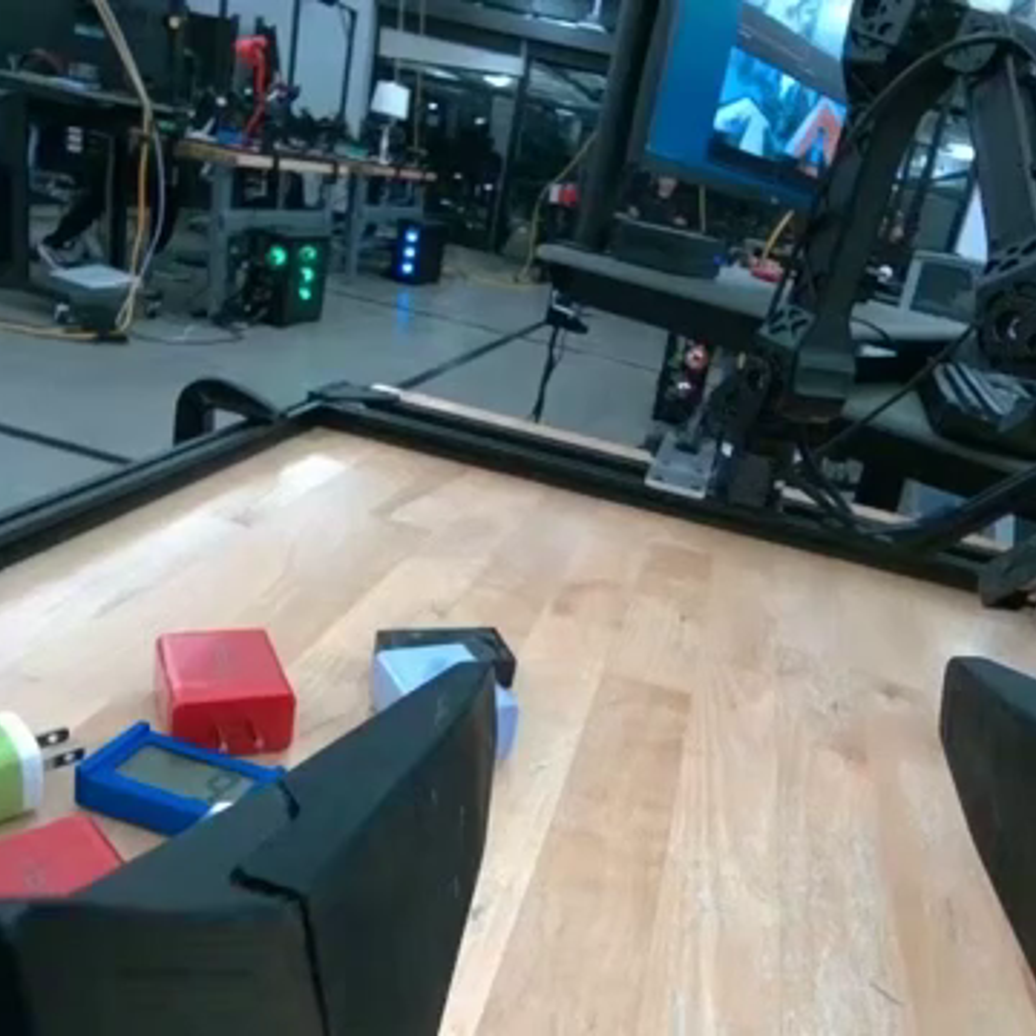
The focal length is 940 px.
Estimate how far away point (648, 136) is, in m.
1.099
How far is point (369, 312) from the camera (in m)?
4.712
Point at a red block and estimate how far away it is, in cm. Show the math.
Position in the image: (223, 686)
Endpoints: (156, 693), (292, 693)
Size in the image = 292 - 156 = 136 px
Real size ≈ 5.2 cm
Distance from the camera = focal length · real size / size in the image = 940 · 5.2 / 136 = 35.9 cm
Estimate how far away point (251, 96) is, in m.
3.868
